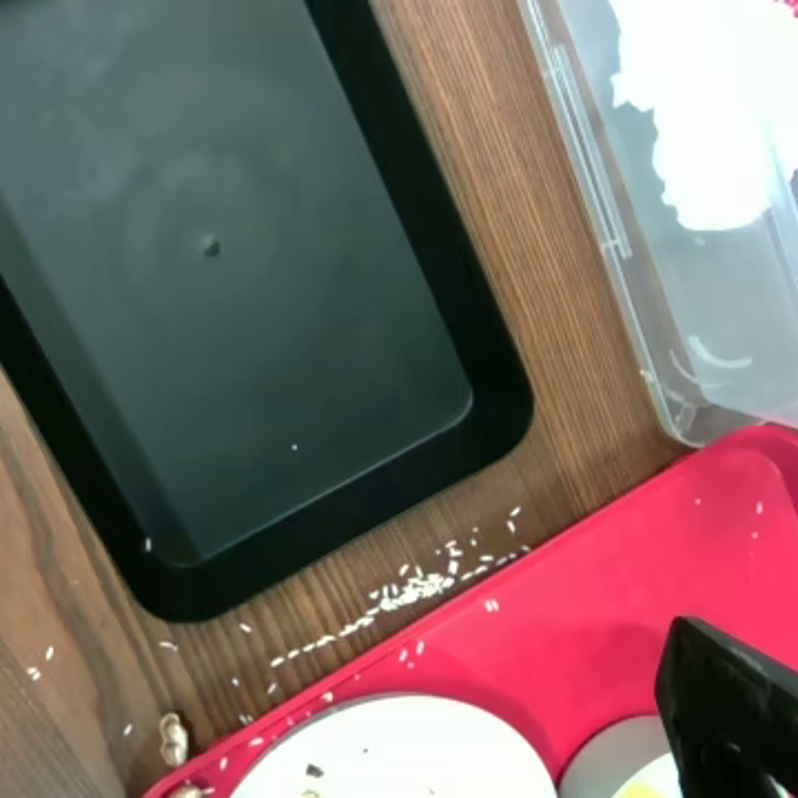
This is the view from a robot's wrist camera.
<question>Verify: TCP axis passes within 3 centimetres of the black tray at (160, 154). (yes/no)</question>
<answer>no</answer>
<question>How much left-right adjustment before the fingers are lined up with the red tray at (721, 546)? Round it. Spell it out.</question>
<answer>twenty-two centimetres right</answer>
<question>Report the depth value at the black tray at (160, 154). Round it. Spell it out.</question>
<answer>thirty centimetres</answer>
